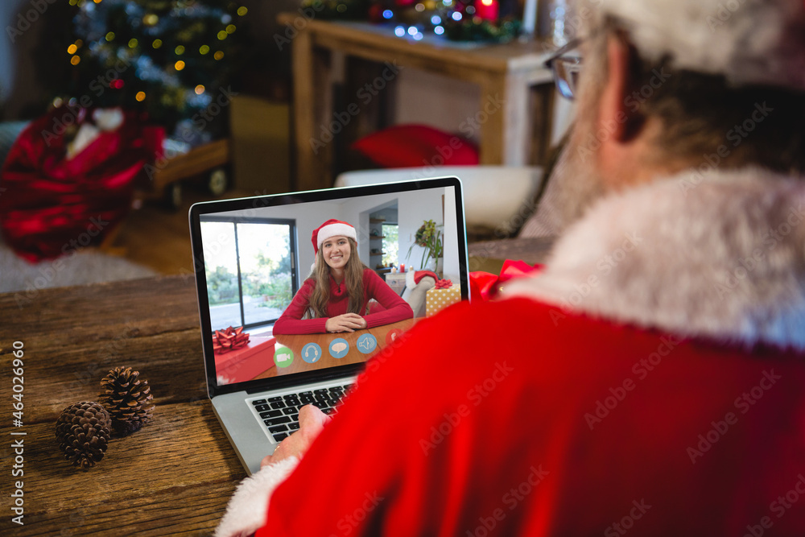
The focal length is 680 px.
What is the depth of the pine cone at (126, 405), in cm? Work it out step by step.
Endpoints: (110, 370), (141, 426)
Physical span ≈ 7.6 cm
Apparent span = √((141 − 110)² + (426 − 370)²) = 64 px
Distance from the camera = focal length × physical span / apparent span = 680 × 7.6 / 64 = 80.8 cm
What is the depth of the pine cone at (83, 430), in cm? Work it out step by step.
Endpoints: (83, 401), (83, 467)
Physical span ≈ 7.3 cm
Apparent span = 467 − 401 = 66 px
Distance from the camera = focal length × physical span / apparent span = 680 × 7.3 / 66 = 75.2 cm
